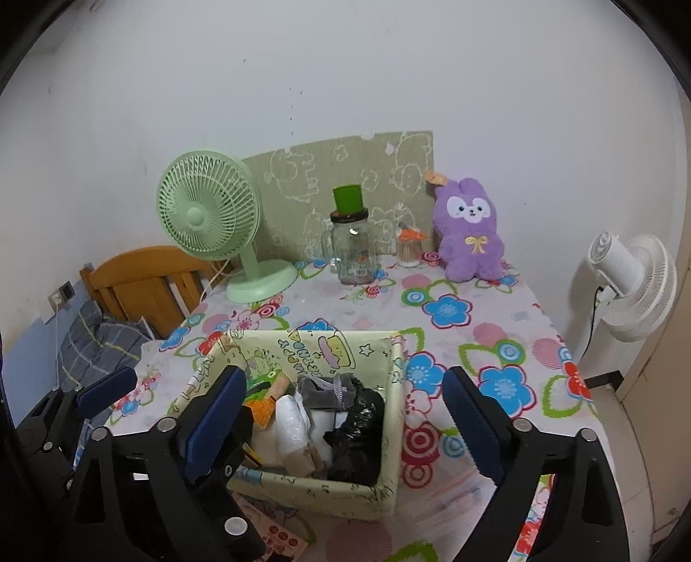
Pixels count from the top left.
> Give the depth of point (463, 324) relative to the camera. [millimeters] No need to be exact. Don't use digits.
three hundred seventy-one millimetres
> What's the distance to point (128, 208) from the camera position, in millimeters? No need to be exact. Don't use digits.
six hundred thirty-nine millimetres
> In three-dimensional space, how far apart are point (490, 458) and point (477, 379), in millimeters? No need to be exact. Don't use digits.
two hundred fifty-three millimetres
